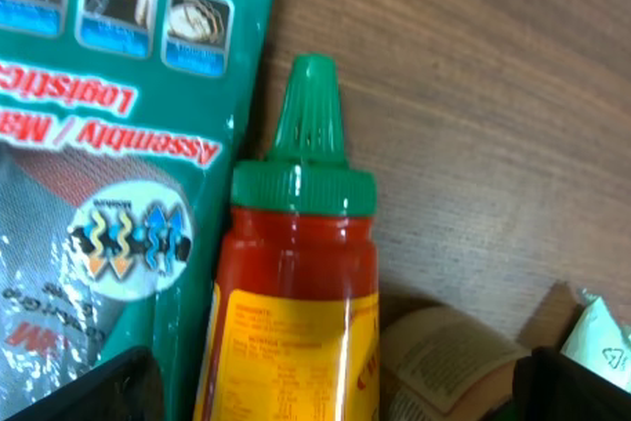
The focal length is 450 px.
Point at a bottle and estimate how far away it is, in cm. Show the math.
Position in the image: (290, 383)
Edges: (221, 257), (376, 257)
Size in pixels = 376 - 221 = 155 px
Physical size ≈ 4.1 cm
Depth = focal length * physical size / size in pixels = 450 * 4.1 / 155 = 11.9 cm
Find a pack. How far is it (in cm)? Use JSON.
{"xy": [82, 61], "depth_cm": 10.0}
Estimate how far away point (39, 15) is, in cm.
9.5
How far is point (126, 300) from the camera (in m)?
0.116
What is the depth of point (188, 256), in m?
0.120
